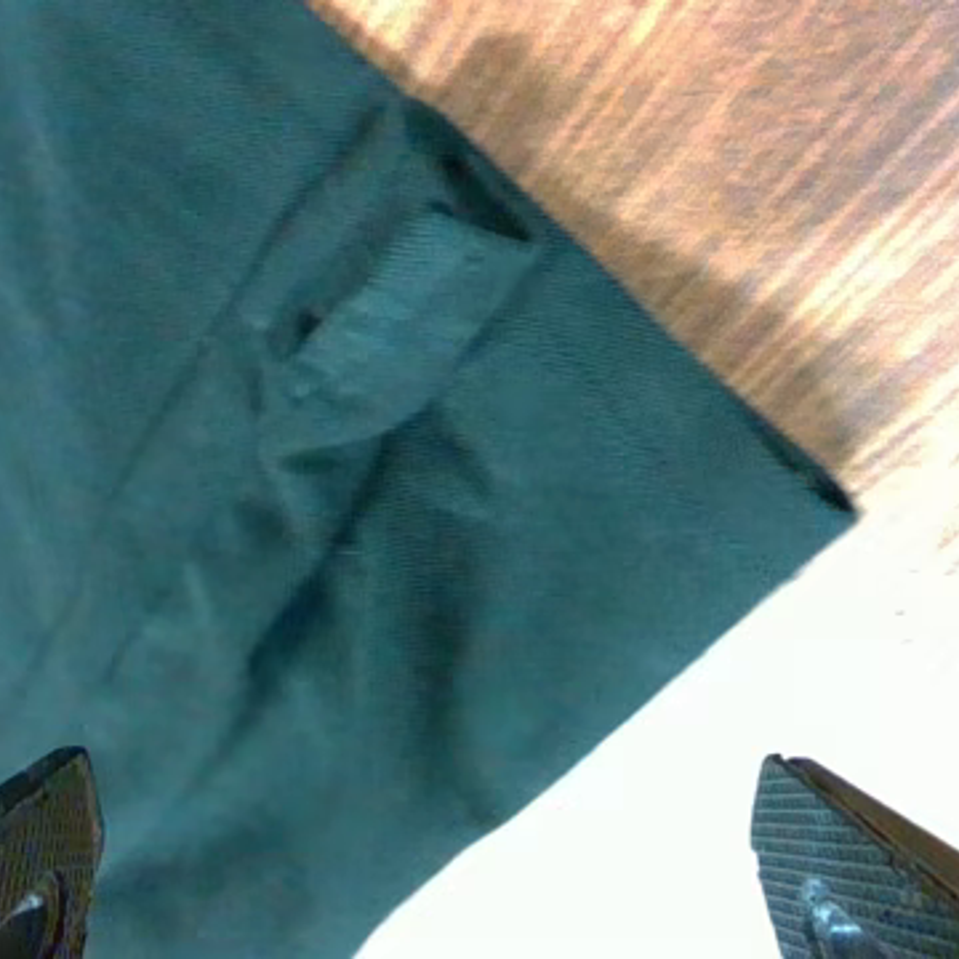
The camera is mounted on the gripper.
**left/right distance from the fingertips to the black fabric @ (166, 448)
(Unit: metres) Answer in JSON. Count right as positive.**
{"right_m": -0.064}

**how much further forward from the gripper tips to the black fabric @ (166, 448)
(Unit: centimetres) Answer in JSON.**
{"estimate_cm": 10.8}

